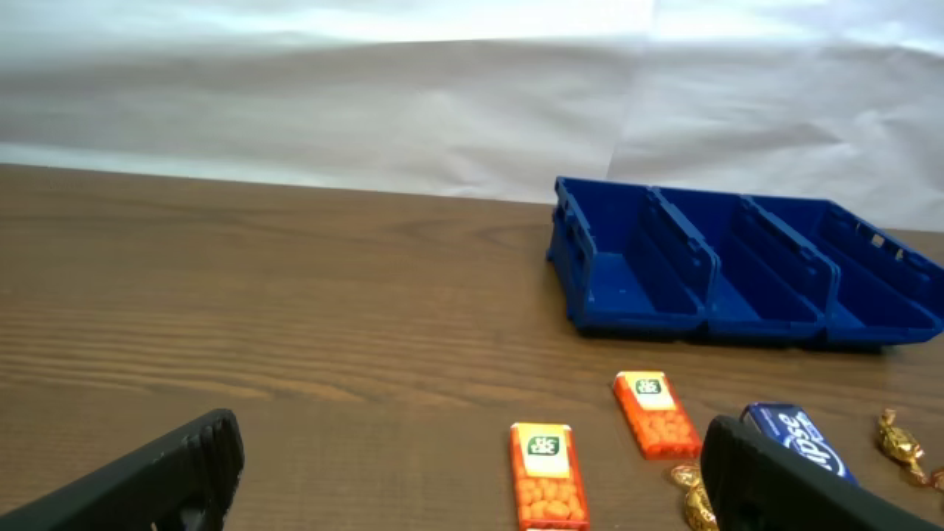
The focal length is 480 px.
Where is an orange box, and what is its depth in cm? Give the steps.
Position in the image: (549, 484)
Opposite edges: (515, 480), (578, 474)
Size in pixels = √((578 − 515)² + (480 − 474)²) = 63 px
Actual size ≈ 3.7 cm
Distance from the camera = focal length × actual size ÷ size in pixels = 480 × 3.7 ÷ 63 = 28.2 cm
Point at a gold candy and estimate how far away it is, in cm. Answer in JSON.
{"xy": [686, 472], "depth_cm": 29.0}
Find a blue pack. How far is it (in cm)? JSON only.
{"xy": [782, 421], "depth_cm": 30.6}
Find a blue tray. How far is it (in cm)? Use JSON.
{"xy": [686, 263], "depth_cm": 39.5}
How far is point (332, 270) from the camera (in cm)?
45.4
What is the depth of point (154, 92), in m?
0.565
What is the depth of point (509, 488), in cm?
27.5
